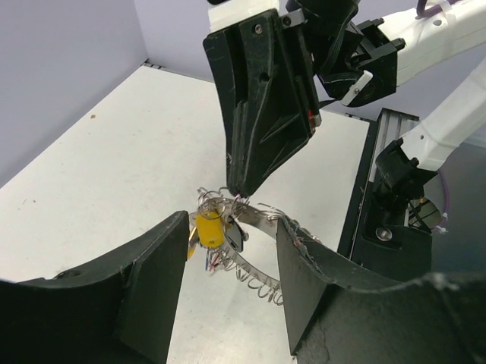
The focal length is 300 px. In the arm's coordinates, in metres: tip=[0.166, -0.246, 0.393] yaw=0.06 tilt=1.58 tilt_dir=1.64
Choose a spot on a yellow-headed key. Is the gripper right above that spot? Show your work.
Yellow-headed key: at (208, 229)
Spot straight below the gripper: (241, 359)
Offset right in the picture ≈ -0.019 m
Offset up in the picture ≈ 0.026 m
Picture right, in the arm's axes = (cos(yaw), sin(yaw)) = (cos(0.06), sin(0.06)) = (0.998, 0.060)
Picture up, in the arm's axes = (-sin(yaw), cos(yaw)) = (-0.060, 0.998)
Move = offset right * picture right + offset up * picture up = -0.019 * (0.998, 0.060) + 0.026 * (-0.060, 0.998) = (-0.021, 0.025) m
New position = tip + move = (0.166, -0.246) + (-0.021, 0.025) = (0.145, -0.221) m
Distance to move = sqrt((-0.021)^2 + 0.025^2) = 0.033 m
Lined up (within 0.02 m)? 0.033 >= 0.02, so no
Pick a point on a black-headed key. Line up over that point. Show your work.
Black-headed key: at (234, 237)
Spot straight below the gripper: (241, 359)
Offset right in the picture ≈ -0.001 m
Offset up in the picture ≈ 0.028 m
Picture right, in the arm's axes = (cos(yaw), sin(yaw)) = (cos(0.06), sin(0.06)) = (0.998, 0.060)
Picture up, in the arm's axes = (-sin(yaw), cos(yaw)) = (-0.060, 0.998)
Move = offset right * picture right + offset up * picture up = -0.001 * (0.998, 0.060) + 0.028 * (-0.060, 0.998) = (-0.003, 0.028) m
New position = tip + move = (0.166, -0.246) + (-0.003, 0.028) = (0.163, -0.218) m
Distance to move = sqrt((-0.003)^2 + 0.028^2) = 0.028 m
Lined up before moving (within 0.02 m)? 0.028 >= 0.02, so no
